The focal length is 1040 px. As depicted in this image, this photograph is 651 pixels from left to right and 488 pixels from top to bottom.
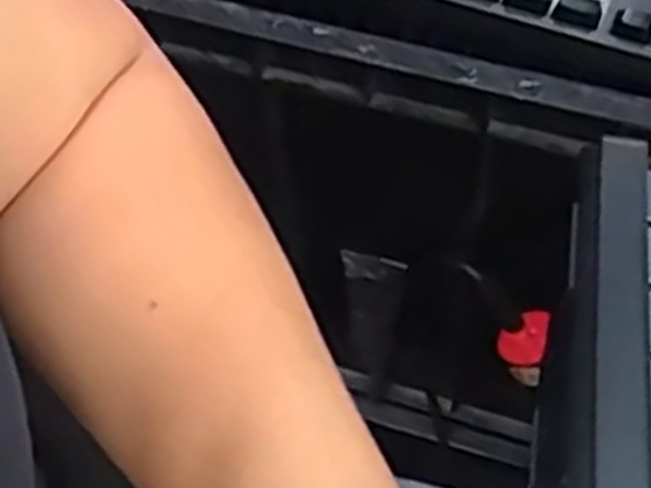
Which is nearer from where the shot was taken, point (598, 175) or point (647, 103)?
point (598, 175)

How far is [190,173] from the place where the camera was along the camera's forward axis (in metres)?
0.31

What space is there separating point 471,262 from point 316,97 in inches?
4.81

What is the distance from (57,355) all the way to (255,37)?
280mm

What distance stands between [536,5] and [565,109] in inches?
2.01

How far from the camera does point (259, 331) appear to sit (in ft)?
0.90

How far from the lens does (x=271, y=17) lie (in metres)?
0.52

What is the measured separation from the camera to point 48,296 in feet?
0.91

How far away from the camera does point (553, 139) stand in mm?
509

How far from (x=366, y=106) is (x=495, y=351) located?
15.5 centimetres

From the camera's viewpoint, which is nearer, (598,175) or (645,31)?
(598,175)

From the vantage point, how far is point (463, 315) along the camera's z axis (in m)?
0.59

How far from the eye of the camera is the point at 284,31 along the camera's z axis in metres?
0.52

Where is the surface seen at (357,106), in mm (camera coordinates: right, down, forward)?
(17, -73, 548)

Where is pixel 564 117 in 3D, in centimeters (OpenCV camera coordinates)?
(11.3, -6.0, 49.0)

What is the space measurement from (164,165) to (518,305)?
29.9 centimetres

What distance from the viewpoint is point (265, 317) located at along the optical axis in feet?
0.91

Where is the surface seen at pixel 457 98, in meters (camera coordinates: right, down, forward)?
(0.065, -0.072, 0.509)

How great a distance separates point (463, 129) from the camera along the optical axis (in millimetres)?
529
